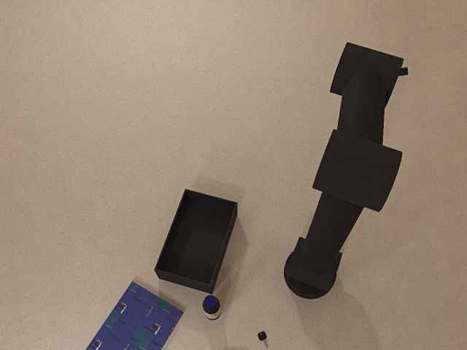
Of the bin at pixel (197, 241) and the bottle at pixel (211, 307), the camera is farther from the bin.
Along the camera's viewing axis, point (103, 149) is 1.53 m out.
Between point (142, 141) and point (74, 17), the greater distance from the camera belongs to point (74, 17).
In the depth comparison of point (137, 342) and point (371, 160), the closer one is point (371, 160).
The depth of point (229, 28) is 1.78 m.
The estimated depth of point (386, 48) from the camera is 1.72 m.
